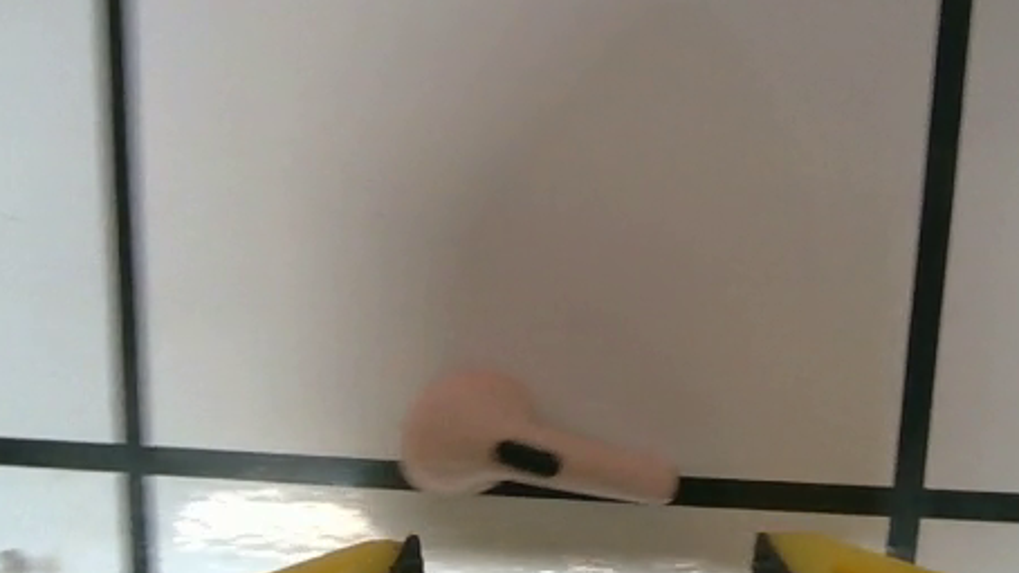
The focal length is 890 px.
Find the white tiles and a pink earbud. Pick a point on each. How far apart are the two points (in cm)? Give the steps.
White tiles: at (524, 46), depth ≈ 10.5 cm
Pink earbud: at (524, 455), depth ≈ 11.1 cm
Gap across the image ≈ 5.0 cm
Depth gap = 11.1 - 10.5 = 0.6 cm
Total distance = sqrt(gap across the image^2 + depth gap^2) = sqrt(5.0^2 + 0.6^2) = 5.0 cm
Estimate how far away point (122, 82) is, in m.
0.108
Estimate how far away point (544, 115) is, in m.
0.106
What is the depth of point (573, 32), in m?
0.104
